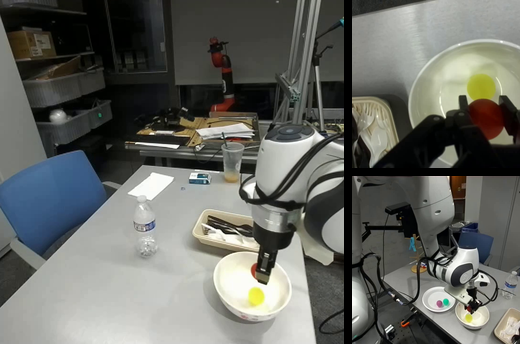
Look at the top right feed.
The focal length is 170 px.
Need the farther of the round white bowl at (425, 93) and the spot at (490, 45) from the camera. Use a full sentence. Depth comparison of the round white bowl at (425, 93) and the spot at (490, 45): the farther is the round white bowl at (425, 93).
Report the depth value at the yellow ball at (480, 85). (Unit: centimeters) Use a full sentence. In this image, the depth of the yellow ball at (480, 85) is roughly 23.7 cm.
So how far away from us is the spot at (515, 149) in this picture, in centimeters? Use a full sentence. The camera sees the spot at (515, 149) at a depth of 9.0 cm.
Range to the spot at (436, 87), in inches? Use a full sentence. The camera sees the spot at (436, 87) at a depth of 10.4 in.
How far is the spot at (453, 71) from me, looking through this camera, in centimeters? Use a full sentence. The z-distance from the camera to the spot at (453, 71) is 25.7 cm.
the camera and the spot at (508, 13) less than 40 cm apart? Yes.
